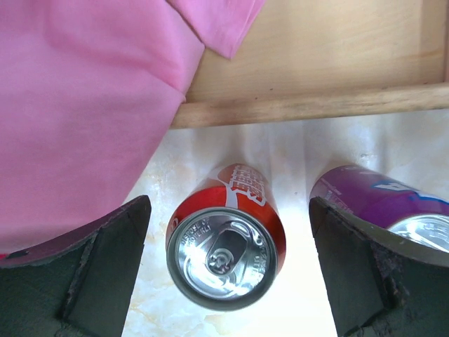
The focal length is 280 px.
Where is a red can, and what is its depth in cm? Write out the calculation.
Pixel: (225, 242)
Edge pixels: (167, 258), (280, 221)
Size in pixels = sqrt((280 - 167)^2 + (258 - 221)^2) = 119 px
Physical size ≈ 6.0 cm
Distance from the camera = focal length * physical size / size in pixels = 280 * 6.0 / 119 = 14.1 cm
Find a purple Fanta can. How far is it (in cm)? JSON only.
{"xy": [415, 214], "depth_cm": 12.4}
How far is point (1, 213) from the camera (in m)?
0.119
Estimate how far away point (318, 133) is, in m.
0.230
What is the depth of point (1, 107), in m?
0.128
